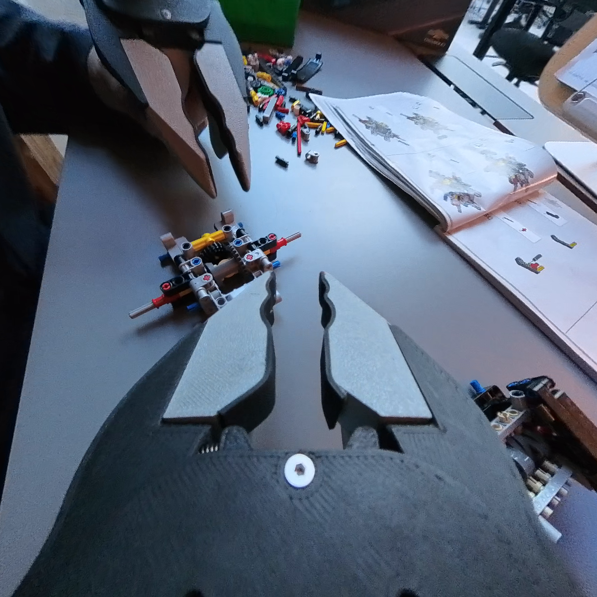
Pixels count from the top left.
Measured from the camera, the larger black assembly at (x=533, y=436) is 0.138 metres away.
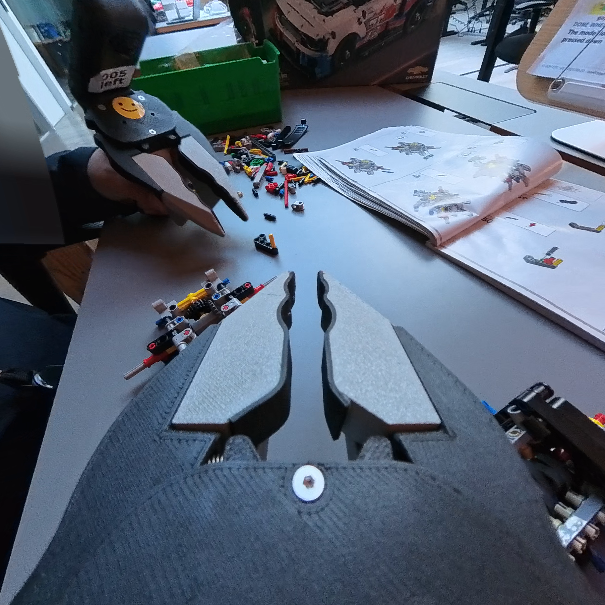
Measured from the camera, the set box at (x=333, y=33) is 0.582 metres away.
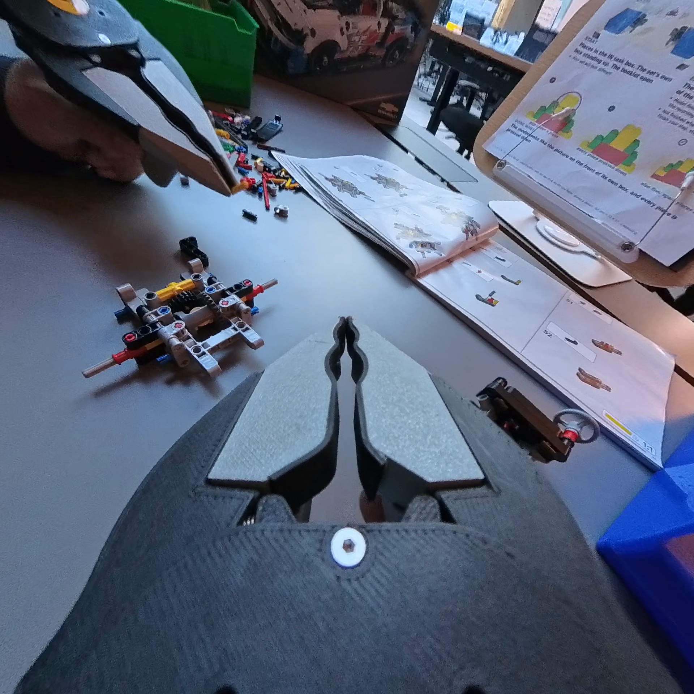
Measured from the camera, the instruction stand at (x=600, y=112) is 0.359 metres away.
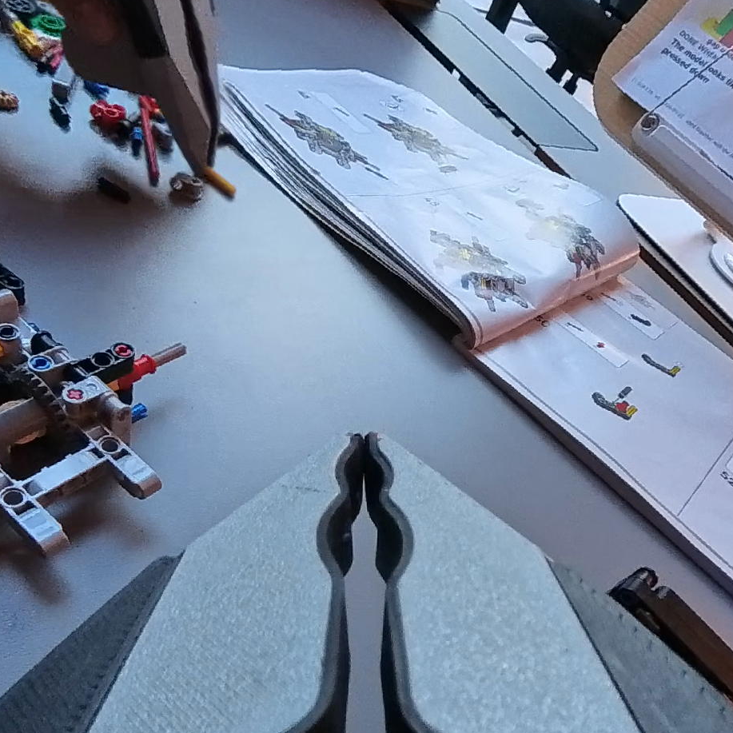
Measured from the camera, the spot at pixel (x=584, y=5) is 2.522 metres away.
